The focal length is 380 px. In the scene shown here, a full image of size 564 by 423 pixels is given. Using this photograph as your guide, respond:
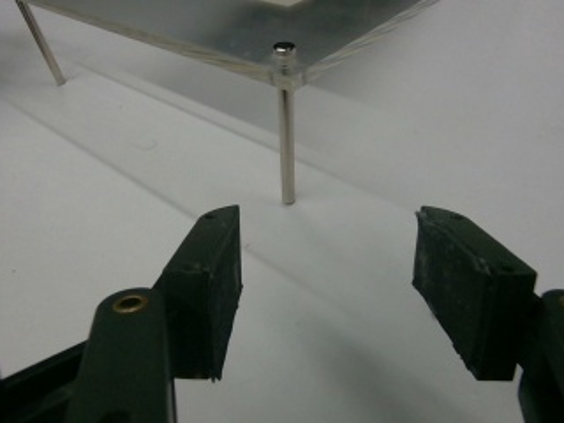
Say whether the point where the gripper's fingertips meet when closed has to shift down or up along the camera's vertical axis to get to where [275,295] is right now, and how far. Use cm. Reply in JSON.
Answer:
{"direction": "down", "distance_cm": 2.7}

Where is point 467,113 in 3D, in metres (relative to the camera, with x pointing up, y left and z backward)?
(0.051, -0.097, -0.195)

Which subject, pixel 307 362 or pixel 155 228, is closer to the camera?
pixel 307 362

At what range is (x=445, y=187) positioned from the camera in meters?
0.17

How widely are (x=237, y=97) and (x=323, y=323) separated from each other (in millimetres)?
153

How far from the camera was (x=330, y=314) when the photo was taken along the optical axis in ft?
0.47

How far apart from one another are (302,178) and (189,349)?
0.12 meters

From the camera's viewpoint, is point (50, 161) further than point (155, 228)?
Yes

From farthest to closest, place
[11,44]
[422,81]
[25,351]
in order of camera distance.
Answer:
[11,44] → [422,81] → [25,351]

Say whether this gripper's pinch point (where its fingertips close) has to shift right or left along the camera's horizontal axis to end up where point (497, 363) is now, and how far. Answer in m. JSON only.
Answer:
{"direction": "right", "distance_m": 0.029}

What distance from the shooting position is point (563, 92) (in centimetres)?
19.3

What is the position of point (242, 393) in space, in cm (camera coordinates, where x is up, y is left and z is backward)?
(-6.2, 1.3, -13.0)

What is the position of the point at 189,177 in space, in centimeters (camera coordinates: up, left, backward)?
(1.8, 4.8, -20.0)

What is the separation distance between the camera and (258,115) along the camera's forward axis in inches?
8.75

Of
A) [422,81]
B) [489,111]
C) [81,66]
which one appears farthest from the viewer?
[81,66]

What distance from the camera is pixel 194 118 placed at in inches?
9.06

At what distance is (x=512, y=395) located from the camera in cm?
11.6

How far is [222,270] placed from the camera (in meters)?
0.08

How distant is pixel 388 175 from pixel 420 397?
96 millimetres

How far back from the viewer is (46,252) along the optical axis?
18.4 centimetres

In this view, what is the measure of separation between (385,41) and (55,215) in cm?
22.1

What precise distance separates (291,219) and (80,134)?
6.05 inches

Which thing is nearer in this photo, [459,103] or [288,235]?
[288,235]

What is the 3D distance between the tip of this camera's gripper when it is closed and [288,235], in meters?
0.06

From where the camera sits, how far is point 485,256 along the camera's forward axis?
71 millimetres

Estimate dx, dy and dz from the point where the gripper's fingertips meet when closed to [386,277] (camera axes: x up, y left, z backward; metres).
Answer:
(-0.019, -0.028, -0.036)

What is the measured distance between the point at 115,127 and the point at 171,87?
46 millimetres
